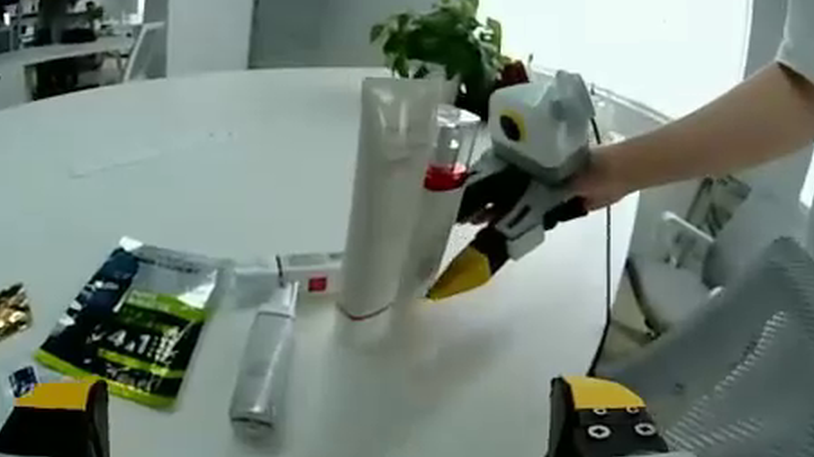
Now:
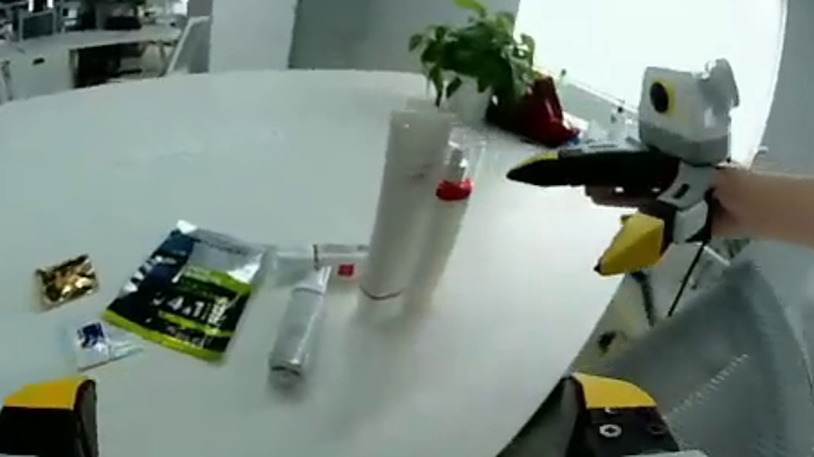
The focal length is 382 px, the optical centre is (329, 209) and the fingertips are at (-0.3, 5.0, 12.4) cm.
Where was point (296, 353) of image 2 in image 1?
[259, 398]
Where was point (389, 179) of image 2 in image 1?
[366, 167]
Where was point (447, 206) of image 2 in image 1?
[436, 198]
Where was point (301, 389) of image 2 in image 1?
[274, 440]
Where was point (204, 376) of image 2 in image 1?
[153, 429]
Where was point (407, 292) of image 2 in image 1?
[395, 307]
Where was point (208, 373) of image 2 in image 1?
[157, 424]
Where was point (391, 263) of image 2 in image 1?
[373, 273]
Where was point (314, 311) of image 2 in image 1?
[279, 340]
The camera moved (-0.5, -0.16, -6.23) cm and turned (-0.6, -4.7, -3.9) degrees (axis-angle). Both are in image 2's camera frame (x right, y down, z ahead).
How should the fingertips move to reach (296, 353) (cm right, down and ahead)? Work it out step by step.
Match in image 1: (259, 398)
Lens distortion: too large to triangulate
Estimated depth ≈ 25.9 cm
Right of the camera ≈ -2.4 cm
Down from the camera ≈ 10.3 cm
From the fingertips = (right, down, depth) - fingertips = (-2.4, 10.3, 25.9) - (-0.3, 5.0, 12.4) = (-2.1, 5.3, 13.5) cm
Between the fingers? no
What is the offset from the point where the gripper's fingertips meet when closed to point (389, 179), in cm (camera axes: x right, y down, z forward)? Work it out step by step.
Match in image 1: (366, 167)
Lens distortion: small
Corrected for the turn = (366, 167) rotated by (0.6, 4.7, 3.9) degrees = (401, 166)
Parallax in y = 166 - 179 = -13 px
Pixels from centre = 166 - 209 = -43 px
Depth = (focal length · move down - pixels from centre · move ahead) / parallax = (382 · (-0.16) - (-43) · (-6.23)) / (-13) = (-61.12 - 267.89) / (-13) = -329.01 / (-13) = 25.3 cm
Right of the camera = (x - centre x) · depth / focal length = (389 - 329) · 25.3 / 382 = 4.0 cm
Down from the camera = (y - centre y) · depth / focal length = (179 - 209) · 25.3 / 382 = -2.0 cm
From the fingertips = (right, down, depth) - fingertips = (4.0, -2.0, 25.3) - (-0.3, 5.0, 12.4) = (4.3, -7.0, 12.9) cm
Between the fingers? no
